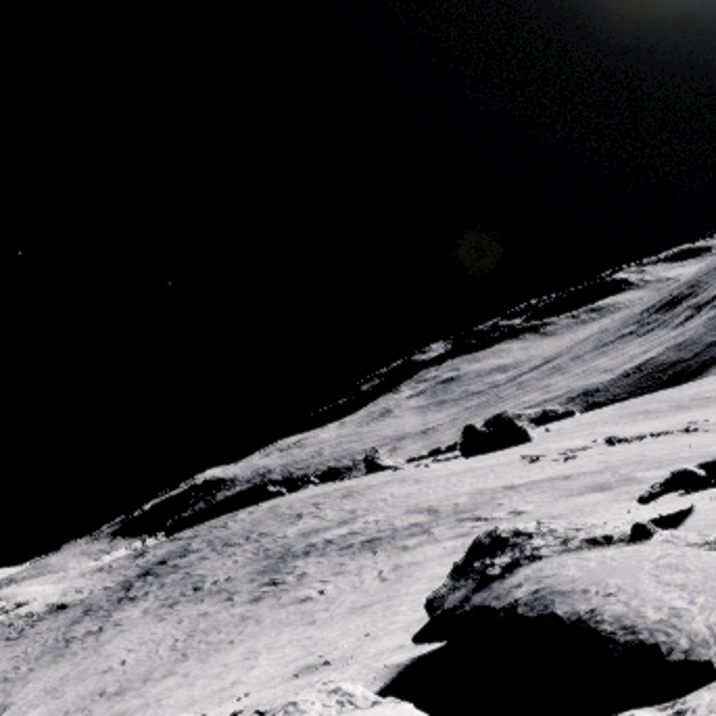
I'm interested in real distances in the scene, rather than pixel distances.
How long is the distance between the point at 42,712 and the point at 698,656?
64.0 feet

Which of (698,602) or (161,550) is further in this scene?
(161,550)

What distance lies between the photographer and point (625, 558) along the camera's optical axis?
3216mm

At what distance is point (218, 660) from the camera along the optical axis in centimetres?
1397

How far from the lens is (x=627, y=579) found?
288cm

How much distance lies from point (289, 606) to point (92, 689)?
17.8 feet

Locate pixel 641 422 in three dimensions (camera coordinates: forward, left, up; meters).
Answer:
(43.44, -19.28, -4.59)

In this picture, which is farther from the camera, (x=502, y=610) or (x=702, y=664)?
(x=502, y=610)

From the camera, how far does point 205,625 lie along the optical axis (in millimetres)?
20075

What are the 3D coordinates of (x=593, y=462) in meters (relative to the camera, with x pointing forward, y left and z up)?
(25.80, -9.50, -4.30)

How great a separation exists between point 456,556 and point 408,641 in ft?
30.2

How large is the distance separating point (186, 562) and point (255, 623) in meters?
28.1

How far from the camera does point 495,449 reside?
51111mm

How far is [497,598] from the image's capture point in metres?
3.38

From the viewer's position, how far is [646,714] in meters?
1.85

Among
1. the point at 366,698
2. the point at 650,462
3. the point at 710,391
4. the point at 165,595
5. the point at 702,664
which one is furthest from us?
the point at 710,391

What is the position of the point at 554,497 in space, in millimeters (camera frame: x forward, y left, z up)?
(19077, -5837, -4214)

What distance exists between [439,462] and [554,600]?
160 ft

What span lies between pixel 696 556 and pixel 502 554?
52.1 inches

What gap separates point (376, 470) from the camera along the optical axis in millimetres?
61259

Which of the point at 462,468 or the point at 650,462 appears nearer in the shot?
the point at 650,462

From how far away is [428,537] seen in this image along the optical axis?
19503 mm

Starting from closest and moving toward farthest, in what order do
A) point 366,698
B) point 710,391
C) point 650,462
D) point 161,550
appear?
point 366,698 < point 650,462 < point 710,391 < point 161,550
